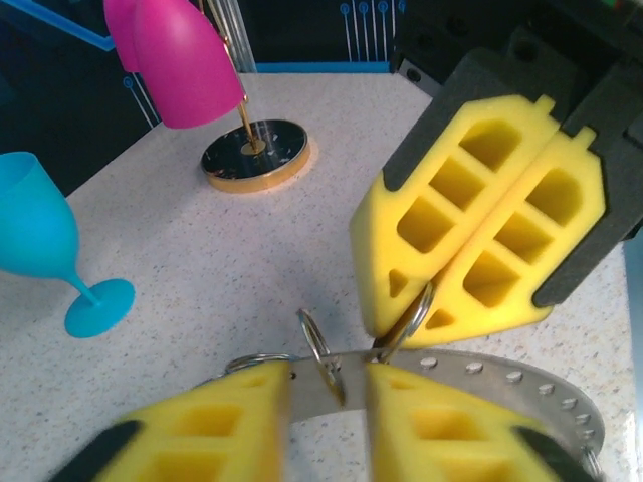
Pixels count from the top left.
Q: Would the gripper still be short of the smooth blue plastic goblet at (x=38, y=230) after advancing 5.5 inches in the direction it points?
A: yes
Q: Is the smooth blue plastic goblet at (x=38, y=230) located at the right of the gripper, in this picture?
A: no
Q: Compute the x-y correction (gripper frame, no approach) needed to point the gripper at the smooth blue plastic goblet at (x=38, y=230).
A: left 9.0 inches, down 2.3 inches
